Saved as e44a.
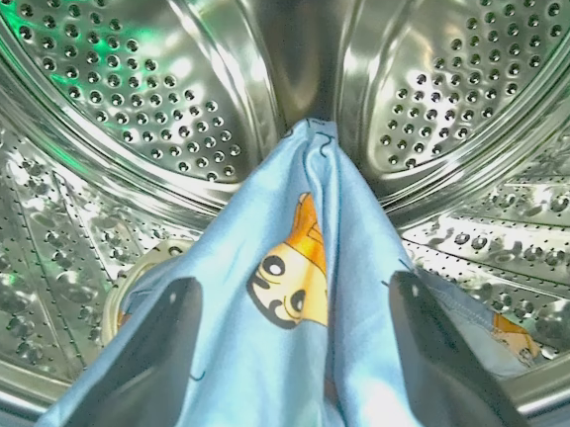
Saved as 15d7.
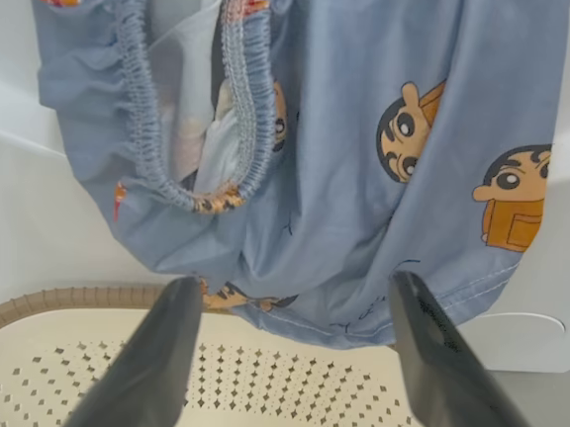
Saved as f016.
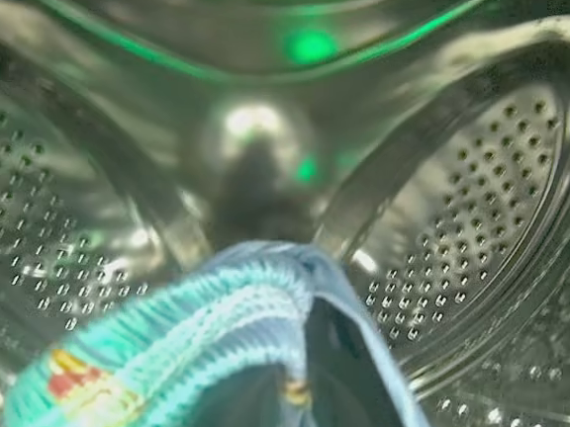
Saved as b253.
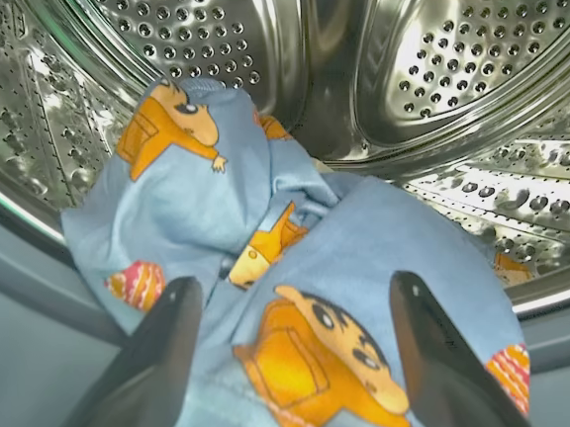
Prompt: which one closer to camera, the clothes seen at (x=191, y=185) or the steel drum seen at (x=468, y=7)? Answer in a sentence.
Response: The clothes are nearer the lens.

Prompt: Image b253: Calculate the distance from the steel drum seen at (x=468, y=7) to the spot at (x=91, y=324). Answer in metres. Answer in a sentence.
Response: That's roughly 0.361 metres.

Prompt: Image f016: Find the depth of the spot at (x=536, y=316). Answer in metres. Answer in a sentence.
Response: Its depth is about 0.365 metres.

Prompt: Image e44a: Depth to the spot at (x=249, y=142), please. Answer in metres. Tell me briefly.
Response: 0.401 metres or so.

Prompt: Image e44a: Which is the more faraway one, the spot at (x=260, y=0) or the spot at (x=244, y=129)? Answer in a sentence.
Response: The spot at (x=244, y=129) is farther.

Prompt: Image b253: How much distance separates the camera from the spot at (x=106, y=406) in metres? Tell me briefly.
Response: Depth: 0.074 metres.

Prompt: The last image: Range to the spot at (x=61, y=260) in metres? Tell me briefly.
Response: Close to 0.176 metres.

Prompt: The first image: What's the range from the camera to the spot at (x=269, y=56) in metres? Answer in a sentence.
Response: The spot at (x=269, y=56) sits about 0.368 metres away.

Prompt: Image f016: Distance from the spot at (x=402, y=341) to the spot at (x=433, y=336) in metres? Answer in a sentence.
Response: That's roughly 0.026 metres.

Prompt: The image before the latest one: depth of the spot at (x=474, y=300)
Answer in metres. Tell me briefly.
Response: Roughly 0.381 metres.

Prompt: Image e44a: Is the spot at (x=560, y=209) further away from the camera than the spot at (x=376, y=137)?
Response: No

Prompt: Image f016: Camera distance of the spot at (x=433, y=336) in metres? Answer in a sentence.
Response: It's about 0.393 metres away.

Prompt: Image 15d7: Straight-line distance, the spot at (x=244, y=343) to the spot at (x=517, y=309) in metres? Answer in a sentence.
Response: My estimate is 0.192 metres.

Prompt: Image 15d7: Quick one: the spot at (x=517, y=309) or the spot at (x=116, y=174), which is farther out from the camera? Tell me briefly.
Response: The spot at (x=517, y=309).

